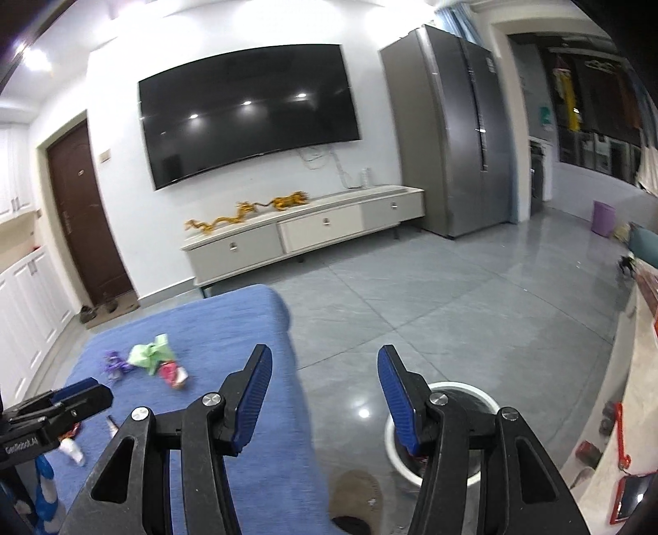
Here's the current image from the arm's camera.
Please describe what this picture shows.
The picture shows a home interior with grey floor tiles, seen past black and blue gripper jaws, with a blue cloth-covered surface holding small crumpled items in the foreground and furniture along a white wall behind it.

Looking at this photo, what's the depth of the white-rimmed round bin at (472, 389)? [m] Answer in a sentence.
The white-rimmed round bin at (472, 389) lies at roughly 0.44 m from the camera.

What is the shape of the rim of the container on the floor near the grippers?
Round

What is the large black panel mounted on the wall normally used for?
Watching television

